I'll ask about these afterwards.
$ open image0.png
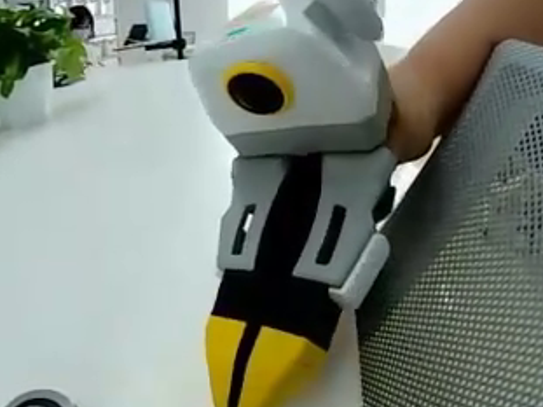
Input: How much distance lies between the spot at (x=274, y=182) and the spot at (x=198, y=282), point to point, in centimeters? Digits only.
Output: 9.2
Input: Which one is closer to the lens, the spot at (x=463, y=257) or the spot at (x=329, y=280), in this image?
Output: spot at (x=329, y=280)
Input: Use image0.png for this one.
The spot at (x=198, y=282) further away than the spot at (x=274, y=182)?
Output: Yes
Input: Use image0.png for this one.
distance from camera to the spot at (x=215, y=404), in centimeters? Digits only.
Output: 13.4
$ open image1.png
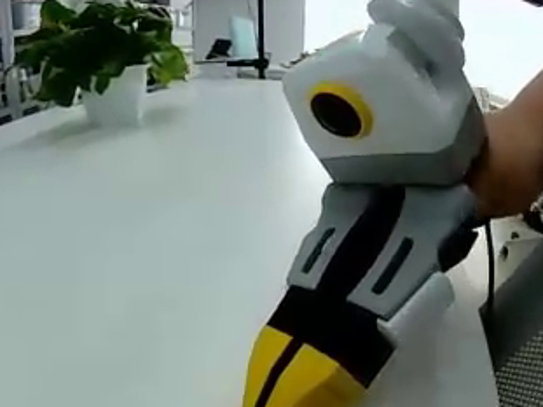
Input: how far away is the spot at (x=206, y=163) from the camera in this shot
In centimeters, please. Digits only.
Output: 47.2
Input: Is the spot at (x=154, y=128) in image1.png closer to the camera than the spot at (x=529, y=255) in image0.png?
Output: No
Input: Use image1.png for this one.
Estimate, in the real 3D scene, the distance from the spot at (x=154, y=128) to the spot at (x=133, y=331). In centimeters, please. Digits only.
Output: 55.7
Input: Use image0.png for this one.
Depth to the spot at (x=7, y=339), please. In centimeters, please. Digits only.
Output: 16.5
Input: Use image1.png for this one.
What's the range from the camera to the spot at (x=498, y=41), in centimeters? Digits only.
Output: 423.6
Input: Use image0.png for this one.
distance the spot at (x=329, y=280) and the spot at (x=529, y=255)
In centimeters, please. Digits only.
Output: 9.7
